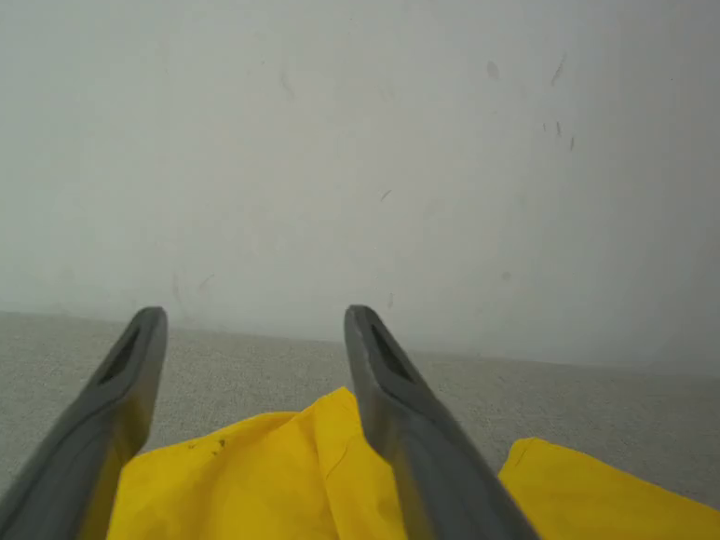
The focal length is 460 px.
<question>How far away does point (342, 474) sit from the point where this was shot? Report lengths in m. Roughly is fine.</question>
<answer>0.25 m.</answer>
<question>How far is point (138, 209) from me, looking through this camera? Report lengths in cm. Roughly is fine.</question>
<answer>50 cm.</answer>
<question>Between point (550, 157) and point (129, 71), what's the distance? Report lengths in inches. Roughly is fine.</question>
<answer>18 in.</answer>
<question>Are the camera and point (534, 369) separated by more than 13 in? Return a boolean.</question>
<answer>True</answer>
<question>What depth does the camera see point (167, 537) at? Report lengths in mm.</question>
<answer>204 mm.</answer>
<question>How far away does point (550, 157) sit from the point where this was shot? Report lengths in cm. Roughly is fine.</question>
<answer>52 cm.</answer>
